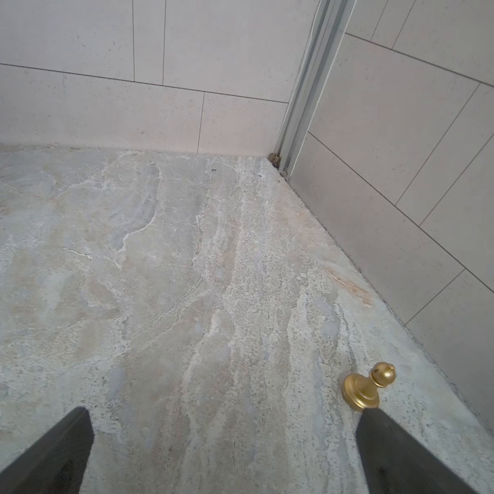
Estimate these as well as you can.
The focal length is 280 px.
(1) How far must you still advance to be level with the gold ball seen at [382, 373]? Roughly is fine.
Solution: 7cm forward.
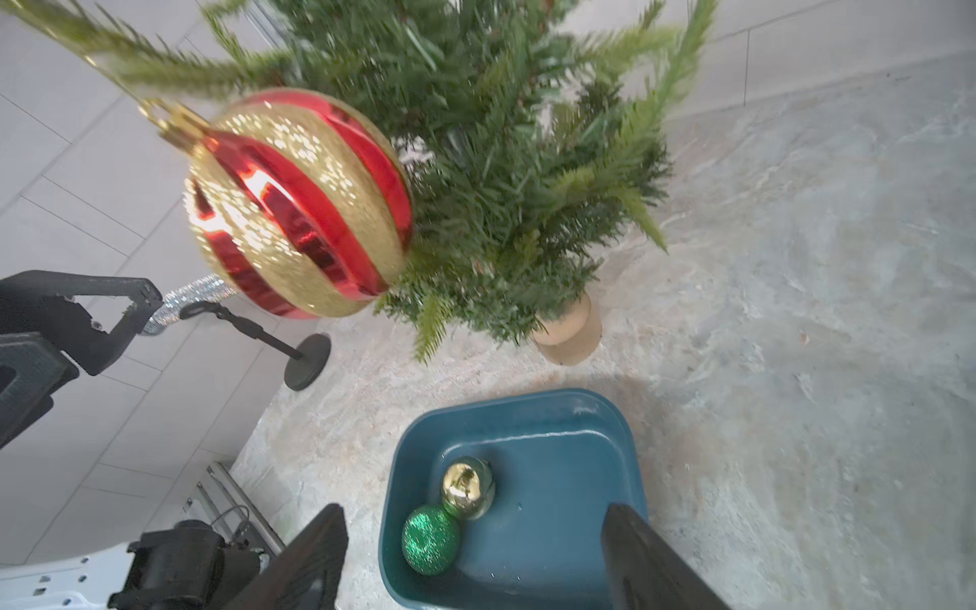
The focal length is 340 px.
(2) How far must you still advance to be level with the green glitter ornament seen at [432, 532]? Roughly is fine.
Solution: 15cm forward.
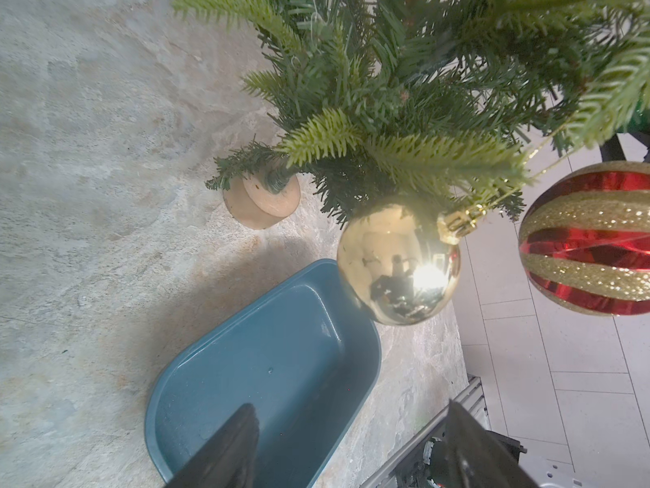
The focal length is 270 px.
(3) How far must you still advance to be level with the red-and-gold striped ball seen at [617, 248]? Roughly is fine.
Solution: 6cm forward.
